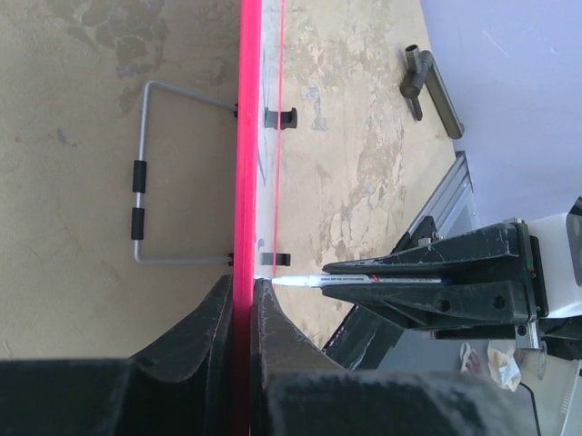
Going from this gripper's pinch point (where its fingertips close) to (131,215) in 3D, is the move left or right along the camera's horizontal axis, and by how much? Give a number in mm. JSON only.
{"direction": "left", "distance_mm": 115}

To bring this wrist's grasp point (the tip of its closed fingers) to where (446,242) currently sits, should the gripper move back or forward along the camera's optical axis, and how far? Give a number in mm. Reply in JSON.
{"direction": "forward", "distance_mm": 117}

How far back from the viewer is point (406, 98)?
0.647 meters

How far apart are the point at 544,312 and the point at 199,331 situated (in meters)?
0.221

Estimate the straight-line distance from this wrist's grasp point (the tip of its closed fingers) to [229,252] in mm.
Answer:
246

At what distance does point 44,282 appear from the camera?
0.268 metres

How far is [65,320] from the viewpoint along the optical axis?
28.0 cm

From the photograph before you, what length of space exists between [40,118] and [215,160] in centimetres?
15.2

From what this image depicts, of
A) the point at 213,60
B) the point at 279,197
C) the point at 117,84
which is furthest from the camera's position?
the point at 279,197

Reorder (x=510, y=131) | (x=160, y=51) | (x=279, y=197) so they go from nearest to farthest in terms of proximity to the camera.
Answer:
(x=160, y=51) → (x=279, y=197) → (x=510, y=131)

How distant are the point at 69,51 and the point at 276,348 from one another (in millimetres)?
295

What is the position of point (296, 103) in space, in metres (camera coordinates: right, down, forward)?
(0.005, -0.134, 0.457)

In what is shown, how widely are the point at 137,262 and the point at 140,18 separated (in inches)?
8.00

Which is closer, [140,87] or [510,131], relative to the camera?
[140,87]

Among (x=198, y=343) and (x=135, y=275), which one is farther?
(x=135, y=275)

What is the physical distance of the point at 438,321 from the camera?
277 mm

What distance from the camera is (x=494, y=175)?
0.809 meters

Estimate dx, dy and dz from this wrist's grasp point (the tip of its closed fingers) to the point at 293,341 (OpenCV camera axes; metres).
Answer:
(0.018, 0.002, -0.062)

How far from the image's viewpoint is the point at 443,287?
254mm

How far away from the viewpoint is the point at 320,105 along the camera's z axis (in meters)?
0.490

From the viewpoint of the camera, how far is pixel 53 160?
0.271 m

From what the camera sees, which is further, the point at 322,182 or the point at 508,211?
the point at 508,211

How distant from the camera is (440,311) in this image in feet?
0.824

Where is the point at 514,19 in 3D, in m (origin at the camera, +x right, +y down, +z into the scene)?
(0.352, -0.314, 0.638)

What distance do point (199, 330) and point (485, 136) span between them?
2.646 feet

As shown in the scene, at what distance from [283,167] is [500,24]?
18.83 inches

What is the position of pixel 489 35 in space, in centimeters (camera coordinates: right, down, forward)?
(32.9, -30.3, 66.9)
